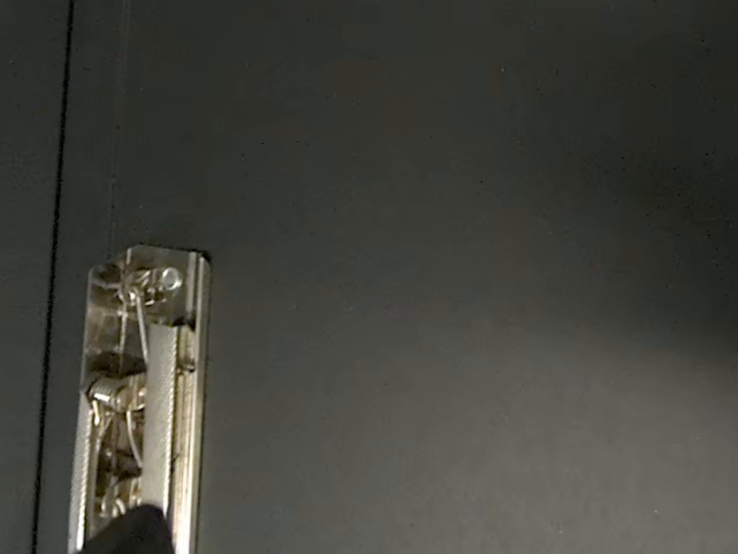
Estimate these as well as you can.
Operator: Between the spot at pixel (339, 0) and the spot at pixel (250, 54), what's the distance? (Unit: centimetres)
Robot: 2.7
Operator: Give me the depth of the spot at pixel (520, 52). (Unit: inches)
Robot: 6.2
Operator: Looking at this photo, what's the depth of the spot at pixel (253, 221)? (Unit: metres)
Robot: 0.199
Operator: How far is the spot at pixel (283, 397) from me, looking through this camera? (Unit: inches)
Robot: 7.8
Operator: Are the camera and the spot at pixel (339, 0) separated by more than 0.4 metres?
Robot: No
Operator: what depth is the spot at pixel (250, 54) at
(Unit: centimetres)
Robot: 19.5
